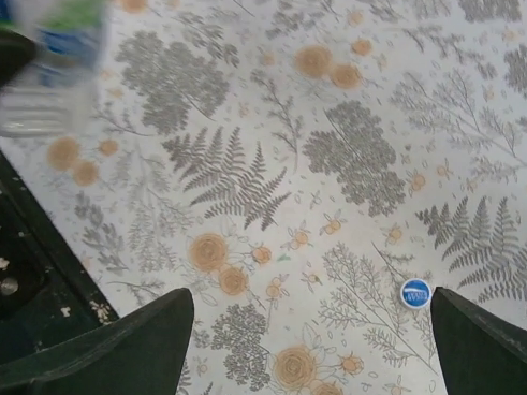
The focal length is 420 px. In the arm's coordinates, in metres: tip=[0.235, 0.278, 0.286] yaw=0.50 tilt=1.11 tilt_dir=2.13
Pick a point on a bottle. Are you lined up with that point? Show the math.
Bottle: at (49, 99)
Where the gripper would land if lowered straight down: (348, 327)
Gap right in the picture ≈ -0.124 m
Gap up in the picture ≈ 0.094 m
Picture right, in the arm's axes = (cos(yaw), sin(yaw)) = (cos(0.50), sin(0.50)) = (0.878, 0.479)
Picture up, in the arm's axes = (-sin(yaw), cos(yaw)) = (-0.479, 0.878)
Move = gap right · picture right + gap up · picture up = -0.124 · (0.878, 0.479) + 0.094 · (-0.479, 0.878) = (-0.154, 0.023) m
Target = tip + move = (0.235, 0.278) + (-0.154, 0.023) = (0.081, 0.301) m
Length of the move = √((-0.154)² + 0.023²) = 0.156 m
Lined up (within 0.02 m)? 0.156 ≥ 0.02, so no
